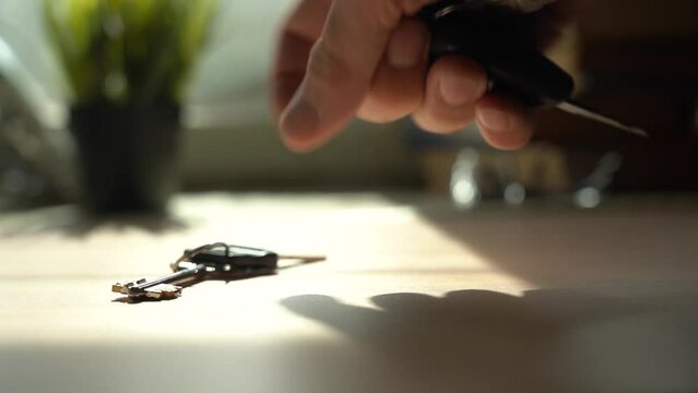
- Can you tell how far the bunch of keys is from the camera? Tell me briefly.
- Around 77.5 centimeters.
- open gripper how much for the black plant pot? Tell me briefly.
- About 8.3 centimeters across.
